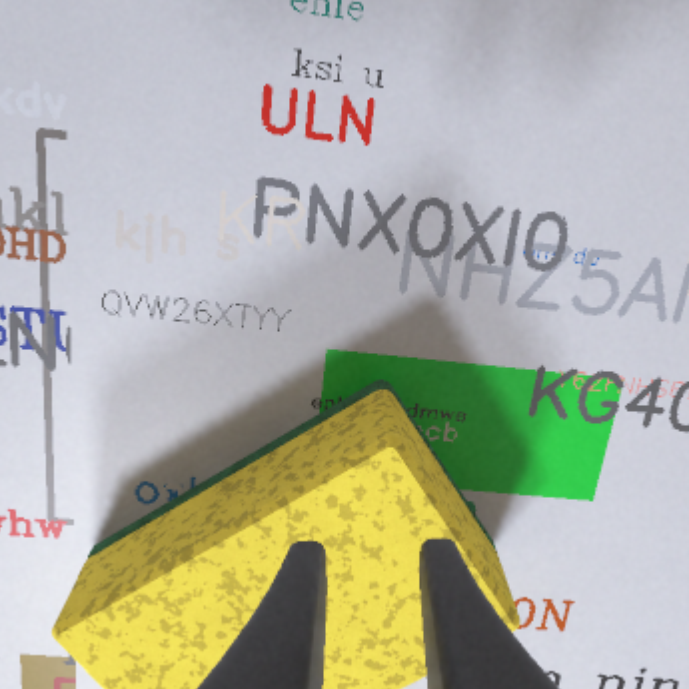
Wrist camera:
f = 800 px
| the sponge seen at <238, 538> distance from viewpoint | 8 inches |
| the spot at pixel <44, 110> observed depth | 8 inches |
| line length the spot at pixel <70, 260> to the sponge seen at <238, 538> | 3 inches |
| viewer distance to the spot at pixel <226, 206> | 8 inches |
| real distance the spot at pixel <226, 206> to the spot at pixel <566, 22> | 4 inches |
| the spot at pixel <242, 606> distance from viewpoint | 8 inches |
| the spot at pixel <242, 606> to the spot at pixel <44, 110> straight line | 5 inches |
| lens-to-spot at pixel <148, 580> distance | 8 inches |
